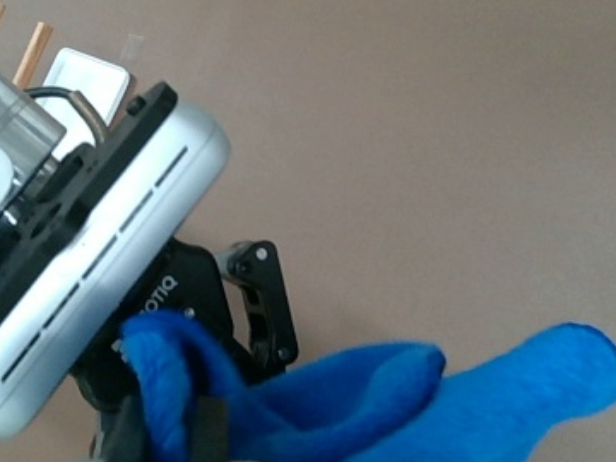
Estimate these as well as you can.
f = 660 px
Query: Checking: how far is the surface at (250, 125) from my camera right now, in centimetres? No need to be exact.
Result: 61
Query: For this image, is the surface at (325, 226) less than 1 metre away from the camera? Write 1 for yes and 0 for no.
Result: 1
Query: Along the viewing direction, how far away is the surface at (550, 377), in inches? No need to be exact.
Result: 6
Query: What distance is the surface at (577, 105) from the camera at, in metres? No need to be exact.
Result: 0.52
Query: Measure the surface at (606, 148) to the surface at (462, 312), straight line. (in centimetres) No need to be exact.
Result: 16
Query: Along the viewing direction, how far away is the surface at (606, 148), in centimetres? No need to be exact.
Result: 51
